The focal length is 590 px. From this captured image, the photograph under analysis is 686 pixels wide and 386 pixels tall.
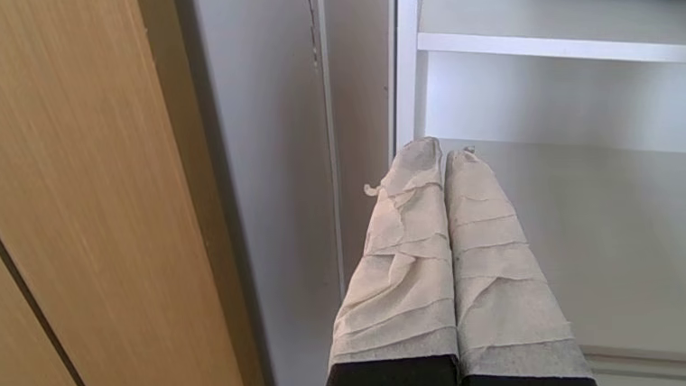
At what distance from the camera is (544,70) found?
0.98 m

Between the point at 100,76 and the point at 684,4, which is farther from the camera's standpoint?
the point at 684,4

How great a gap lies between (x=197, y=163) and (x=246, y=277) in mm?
217

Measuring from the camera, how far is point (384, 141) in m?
0.50

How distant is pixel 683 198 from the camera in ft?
3.13

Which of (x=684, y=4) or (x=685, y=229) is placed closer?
(x=684, y=4)

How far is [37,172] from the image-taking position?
1.483ft

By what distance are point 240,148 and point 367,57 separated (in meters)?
0.14

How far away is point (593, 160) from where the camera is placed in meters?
1.02

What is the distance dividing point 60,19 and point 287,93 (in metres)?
0.17

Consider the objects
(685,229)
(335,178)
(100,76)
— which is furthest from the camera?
(685,229)

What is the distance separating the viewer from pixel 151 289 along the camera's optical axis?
0.50 meters

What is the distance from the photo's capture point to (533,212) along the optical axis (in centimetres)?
95.4

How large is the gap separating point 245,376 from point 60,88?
1.023 ft

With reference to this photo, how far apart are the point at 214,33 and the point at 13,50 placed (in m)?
0.13

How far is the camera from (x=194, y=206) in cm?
43.2

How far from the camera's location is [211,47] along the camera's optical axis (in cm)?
46.2

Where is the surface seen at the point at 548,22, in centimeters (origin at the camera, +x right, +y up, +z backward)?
(19.3, 16.0, -54.7)

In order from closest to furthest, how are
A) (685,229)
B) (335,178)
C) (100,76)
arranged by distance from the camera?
1. (100,76)
2. (335,178)
3. (685,229)

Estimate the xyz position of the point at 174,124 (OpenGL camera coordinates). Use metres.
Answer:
(-0.109, 0.045, -0.394)

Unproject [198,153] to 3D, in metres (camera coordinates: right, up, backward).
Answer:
(-0.103, 0.028, -0.431)

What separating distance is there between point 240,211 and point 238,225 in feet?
0.05
